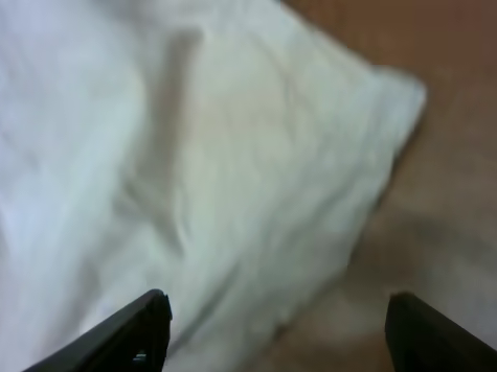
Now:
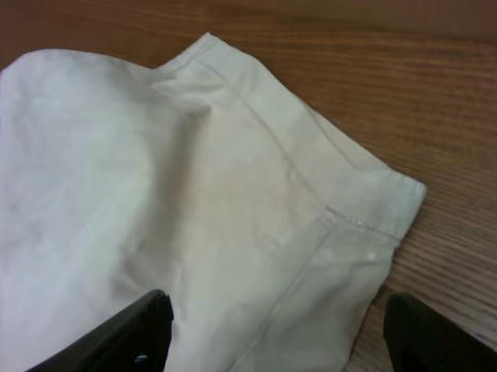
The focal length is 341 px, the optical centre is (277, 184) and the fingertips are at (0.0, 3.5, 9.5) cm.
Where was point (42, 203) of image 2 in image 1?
[35, 130]
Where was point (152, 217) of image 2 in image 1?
[148, 141]
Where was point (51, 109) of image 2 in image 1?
[33, 32]
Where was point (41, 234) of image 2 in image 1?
[37, 161]
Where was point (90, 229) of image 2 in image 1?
[87, 154]
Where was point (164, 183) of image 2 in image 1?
[159, 106]
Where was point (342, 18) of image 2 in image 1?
out of view
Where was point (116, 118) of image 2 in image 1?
[103, 39]
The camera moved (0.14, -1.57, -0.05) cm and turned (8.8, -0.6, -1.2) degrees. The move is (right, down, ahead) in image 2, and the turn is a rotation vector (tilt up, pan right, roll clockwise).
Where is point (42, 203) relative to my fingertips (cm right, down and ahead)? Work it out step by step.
In image 1: (35, 130)
Lens distortion: small
Without the rotation = (35, 130) rotated by (-8.8, 0.6, 1.2) degrees = (44, 178)
Parallax in y = 178 - 203 = -25 px
Pixels from centre = 178 - 184 = -6 px
Depth = (focal length * move down - pixels from centre * move ahead) / parallax = (341 * (-1.57) - (-6) * (-0.05)) / (-25) = (-535.37 - 0.3) / (-25) = -535.67 / (-25) = 21.4 cm
Right of the camera: about -14.9 cm
Down from the camera: about 1.2 cm
Offset = (right, down, depth) - fingertips = (-14.9, 1.2, 21.4) - (0.0, 3.5, 9.5) = (-14.9, -2.3, 11.9) cm
Would the fingertips close on that exact spot? no
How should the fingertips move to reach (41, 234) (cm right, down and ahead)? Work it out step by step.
In image 1: (37, 161)
Lens distortion: small
Without the rotation = (37, 161) rotated by (-8.8, 0.6, 1.2) degrees = (42, 208)
Parallax in y = 208 - 234 = -26 px
Pixels from centre = 208 - 184 = 24 px
Depth = (focal length * move down - pixels from centre * move ahead) / parallax = (341 * (-1.57) - 24 * (-0.05)) / (-26) = (-535.37 - (-1.2)) / (-26) = -534.17 / (-26) = 20.5 cm
Right of the camera: about -14.4 cm
Down from the camera: about 3.0 cm
Offset = (right, down, depth) - fingertips = (-14.4, 3.0, 20.5) - (0.0, 3.5, 9.5) = (-14.4, -0.5, 11.0) cm
Would the fingertips close on that exact spot? no
